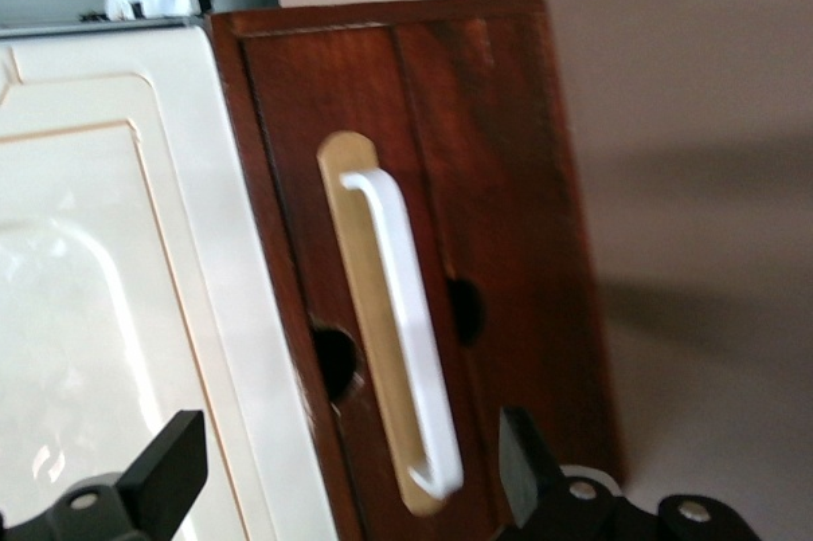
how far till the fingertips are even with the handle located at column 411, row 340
That'd be 8 centimetres.
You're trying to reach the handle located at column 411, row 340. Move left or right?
Right for the handle located at column 411, row 340.
